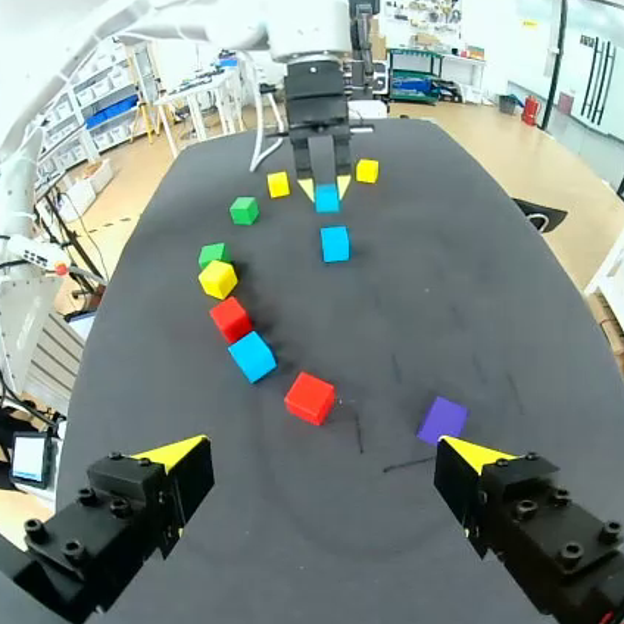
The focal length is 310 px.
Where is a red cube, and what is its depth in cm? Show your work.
Position in the image: (311, 398)
Edge pixels: (300, 417), (320, 379)
Size in the image = √((320 − 300)² + (417 − 379)²) = 43 px
Real size ≈ 3.5 cm
Distance from the camera = focal length × real size ÷ size in the image = 310 × 3.5 ÷ 43 = 25.2 cm
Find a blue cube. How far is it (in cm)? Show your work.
Position in the image: (252, 353)
Edge pixels: (241, 338), (265, 374)
Size in the image = √((265 − 241)² + (374 − 338)²) = 43 px
Real size ≈ 3.9 cm
Distance from the camera = focal length × real size ÷ size in the image = 310 × 3.9 ÷ 43 = 28.1 cm
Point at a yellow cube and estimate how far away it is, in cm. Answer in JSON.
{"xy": [218, 277], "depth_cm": 32.5}
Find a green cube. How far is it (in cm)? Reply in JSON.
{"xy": [245, 211], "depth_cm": 40.5}
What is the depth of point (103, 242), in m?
1.75
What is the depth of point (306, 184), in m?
0.38
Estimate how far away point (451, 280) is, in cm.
35.0
